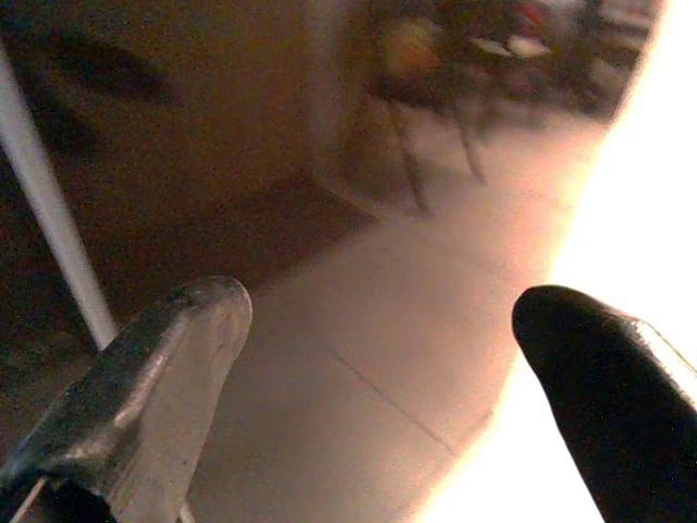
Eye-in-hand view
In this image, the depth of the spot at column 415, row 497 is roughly 79 cm.
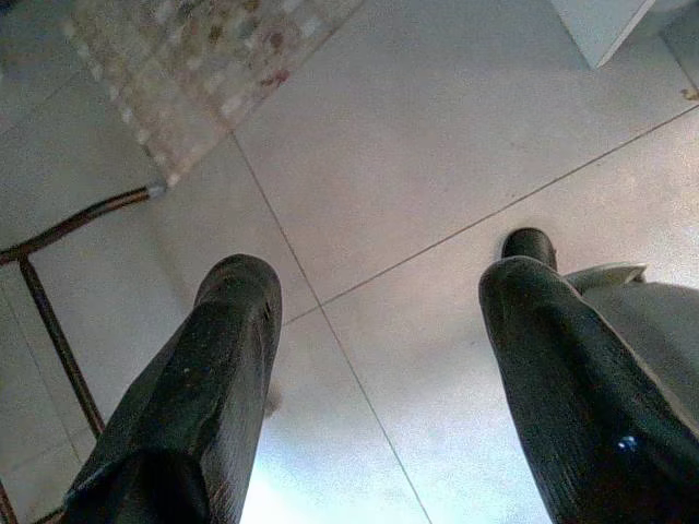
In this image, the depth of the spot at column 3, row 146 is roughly 84 cm.
